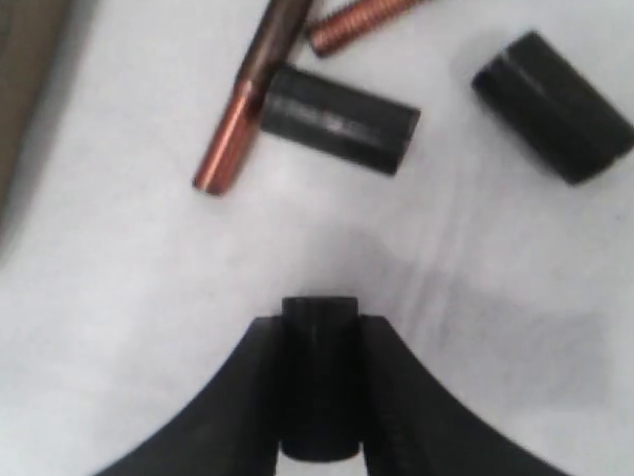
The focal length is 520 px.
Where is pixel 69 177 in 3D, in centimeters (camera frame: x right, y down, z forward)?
(-6.8, -1.7, 14.2)

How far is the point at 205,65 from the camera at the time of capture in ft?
0.450

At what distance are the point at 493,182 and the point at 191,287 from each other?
83mm

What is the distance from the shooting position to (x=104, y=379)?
143mm

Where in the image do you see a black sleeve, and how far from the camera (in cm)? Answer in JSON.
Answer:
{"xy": [319, 380], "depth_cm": 10.5}

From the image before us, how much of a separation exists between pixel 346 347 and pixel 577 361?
62 millimetres

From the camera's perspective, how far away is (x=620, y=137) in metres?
0.111

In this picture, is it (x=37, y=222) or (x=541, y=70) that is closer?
(x=541, y=70)

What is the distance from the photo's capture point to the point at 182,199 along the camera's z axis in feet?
0.455

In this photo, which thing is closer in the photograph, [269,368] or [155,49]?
[269,368]

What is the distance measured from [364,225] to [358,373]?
0.131 feet

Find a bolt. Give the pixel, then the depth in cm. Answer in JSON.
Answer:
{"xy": [253, 108], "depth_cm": 12.7}

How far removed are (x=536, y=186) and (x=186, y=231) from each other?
0.297 feet

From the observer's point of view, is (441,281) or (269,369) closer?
(269,369)

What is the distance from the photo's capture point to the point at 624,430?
0.128 m

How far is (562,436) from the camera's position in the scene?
13.0cm

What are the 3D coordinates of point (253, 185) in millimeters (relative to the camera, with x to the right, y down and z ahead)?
(-17, -14, 136)

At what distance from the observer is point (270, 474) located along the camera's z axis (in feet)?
0.329

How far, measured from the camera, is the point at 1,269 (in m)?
0.145
